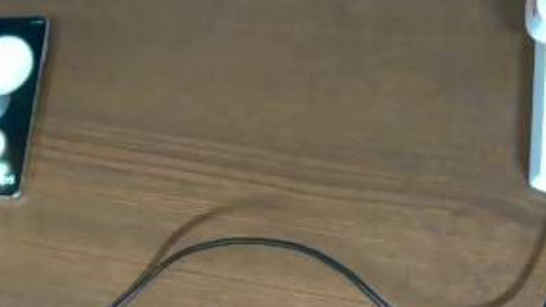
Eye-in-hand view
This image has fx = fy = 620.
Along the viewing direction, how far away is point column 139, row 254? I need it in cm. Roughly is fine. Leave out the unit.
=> 45
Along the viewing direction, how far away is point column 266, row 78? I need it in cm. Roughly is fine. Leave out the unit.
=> 50
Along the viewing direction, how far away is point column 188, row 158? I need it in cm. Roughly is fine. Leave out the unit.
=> 48
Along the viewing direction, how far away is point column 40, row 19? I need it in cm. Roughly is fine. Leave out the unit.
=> 52
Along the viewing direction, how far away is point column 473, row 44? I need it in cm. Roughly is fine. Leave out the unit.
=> 51
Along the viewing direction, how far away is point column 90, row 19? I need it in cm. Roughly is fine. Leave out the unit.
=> 53
